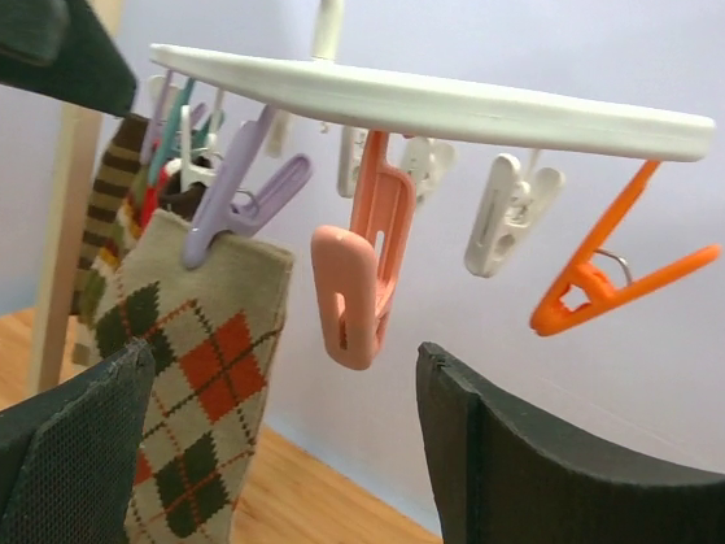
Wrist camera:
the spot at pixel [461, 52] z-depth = 0.59m
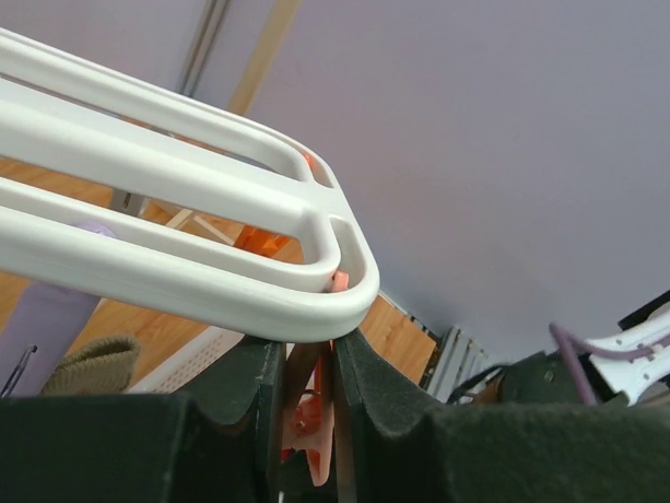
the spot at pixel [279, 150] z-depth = 0.18m
